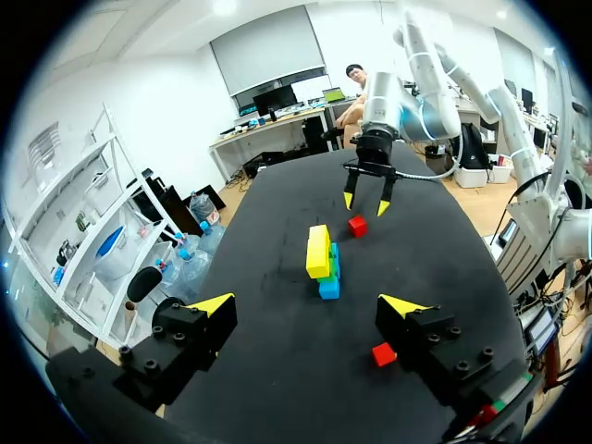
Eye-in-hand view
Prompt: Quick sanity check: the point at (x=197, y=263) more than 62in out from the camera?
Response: No

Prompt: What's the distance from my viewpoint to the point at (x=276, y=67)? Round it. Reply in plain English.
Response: The depth of the point at (x=276, y=67) is 239cm.

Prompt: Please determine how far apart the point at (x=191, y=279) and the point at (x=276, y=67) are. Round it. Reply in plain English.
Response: Measured in 3D, the distance from the point at (x=191, y=279) to the point at (x=276, y=67) is 325cm.

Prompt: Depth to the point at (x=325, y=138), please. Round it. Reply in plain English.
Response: The estimated depth of the point at (x=325, y=138) from the camera is 221cm.

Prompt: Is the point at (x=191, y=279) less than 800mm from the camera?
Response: No

